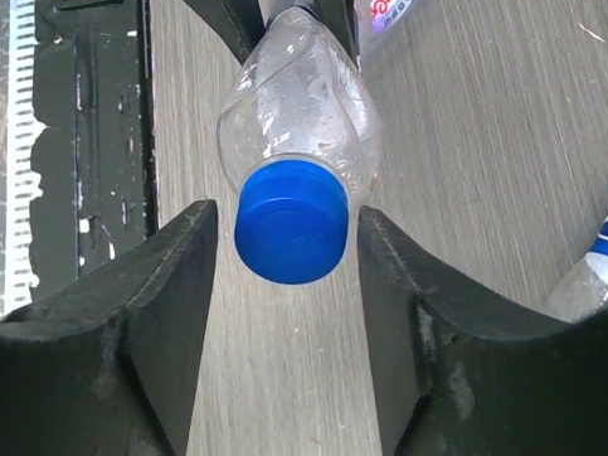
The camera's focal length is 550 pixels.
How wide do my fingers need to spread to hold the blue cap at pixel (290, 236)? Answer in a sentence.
I'd estimate 2.9 centimetres.
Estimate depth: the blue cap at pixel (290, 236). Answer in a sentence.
It's about 13.7 centimetres away.
